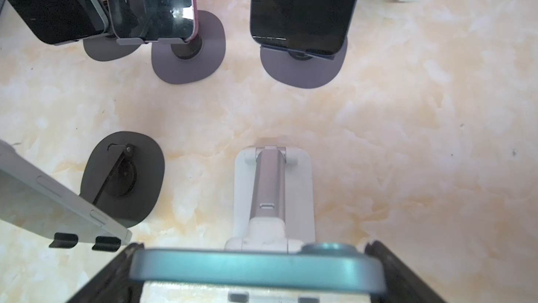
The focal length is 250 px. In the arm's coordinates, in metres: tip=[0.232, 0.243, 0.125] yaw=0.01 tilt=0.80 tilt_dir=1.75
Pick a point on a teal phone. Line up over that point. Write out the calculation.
Teal phone: at (255, 270)
Where the gripper would land: (249, 257)
Offset right in the picture: about 0.007 m
Offset up in the picture: about 0.004 m
Picture right, in the arm's axes = (cos(yaw), sin(yaw)) = (cos(0.01), sin(0.01)) = (1.000, 0.010)
Picture up, in the arm's axes = (-sin(yaw), cos(yaw)) = (-0.010, 1.000)
Move = offset right * picture right + offset up * picture up = 0.007 * (1.000, 0.010) + 0.004 * (-0.010, 1.000) = (0.007, 0.004) m
New position = tip + move = (0.232, 0.243) + (0.007, 0.004) = (0.239, 0.247) m
Distance to move = sqrt(0.007^2 + 0.004^2) = 0.008 m
Lined up before the move (within 0.02 m)? 0.008 < 0.02, so yes
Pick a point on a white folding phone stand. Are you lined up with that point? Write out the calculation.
White folding phone stand: at (274, 185)
Where the gripper would land: (249, 257)
Offset right in the picture: about 0.005 m
Offset up in the picture: about 0.029 m
Picture right, in the arm's axes = (cos(yaw), sin(yaw)) = (cos(0.01), sin(0.01)) = (1.000, 0.010)
Picture up, in the arm's axes = (-sin(yaw), cos(yaw)) = (-0.010, 1.000)
Move = offset right * picture right + offset up * picture up = 0.005 * (1.000, 0.010) + 0.029 * (-0.010, 1.000) = (0.005, 0.029) m
New position = tip + move = (0.232, 0.243) + (0.005, 0.029) = (0.237, 0.272) m
Distance to move = sqrt(0.005^2 + 0.029^2) = 0.029 m
Lined up (within 0.02 m)? 0.029 >= 0.02, so no
